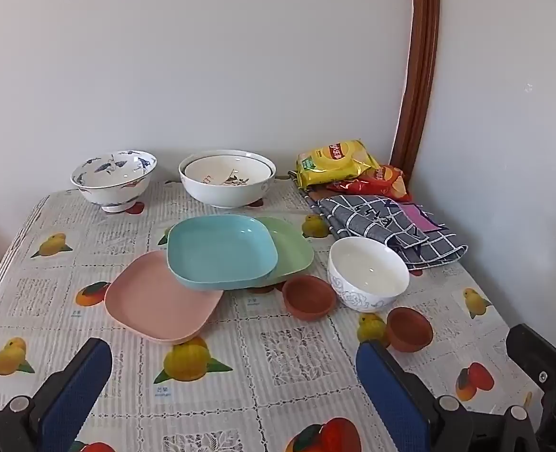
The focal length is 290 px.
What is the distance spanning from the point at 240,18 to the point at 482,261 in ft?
2.584

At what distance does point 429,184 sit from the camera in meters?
0.762

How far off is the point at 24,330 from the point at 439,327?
605 mm

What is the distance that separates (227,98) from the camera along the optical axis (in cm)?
62.3

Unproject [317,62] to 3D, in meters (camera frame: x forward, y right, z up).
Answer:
(0.637, 0.110, 0.402)

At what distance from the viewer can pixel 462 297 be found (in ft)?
1.475

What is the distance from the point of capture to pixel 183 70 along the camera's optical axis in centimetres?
55.5

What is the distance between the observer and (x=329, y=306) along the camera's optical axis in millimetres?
362

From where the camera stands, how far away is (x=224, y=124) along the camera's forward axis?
0.652m

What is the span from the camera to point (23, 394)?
0.196 meters

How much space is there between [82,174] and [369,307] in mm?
586

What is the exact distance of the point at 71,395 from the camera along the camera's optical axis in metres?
0.059

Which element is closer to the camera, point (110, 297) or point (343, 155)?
point (110, 297)

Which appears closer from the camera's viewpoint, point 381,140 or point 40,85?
point 40,85

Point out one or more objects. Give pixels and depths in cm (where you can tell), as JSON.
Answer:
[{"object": "large white bowl", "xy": [226, 177], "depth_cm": 65.3}, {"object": "blue plate", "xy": [222, 251], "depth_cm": 40.5}, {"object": "blue-patterned bowl", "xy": [114, 179]}, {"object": "folded checked cloth", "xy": [382, 225]}, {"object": "green plate", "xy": [294, 248], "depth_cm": 48.0}, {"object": "pink plate", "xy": [159, 303], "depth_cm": 34.7}]

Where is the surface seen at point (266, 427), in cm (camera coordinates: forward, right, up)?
(24.4, -0.5, -20.1)

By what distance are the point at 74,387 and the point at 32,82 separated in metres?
0.714

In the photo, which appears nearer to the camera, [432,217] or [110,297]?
[110,297]
